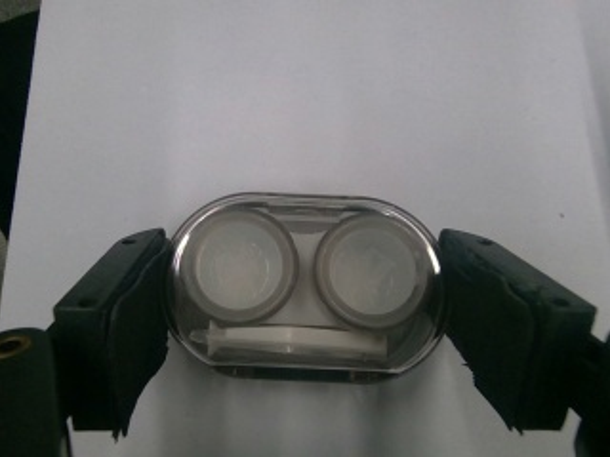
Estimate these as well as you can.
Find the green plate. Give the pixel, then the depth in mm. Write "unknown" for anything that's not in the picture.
unknown
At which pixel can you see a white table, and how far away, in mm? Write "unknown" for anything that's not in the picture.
309,105, 120 mm
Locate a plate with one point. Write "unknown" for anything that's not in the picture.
unknown
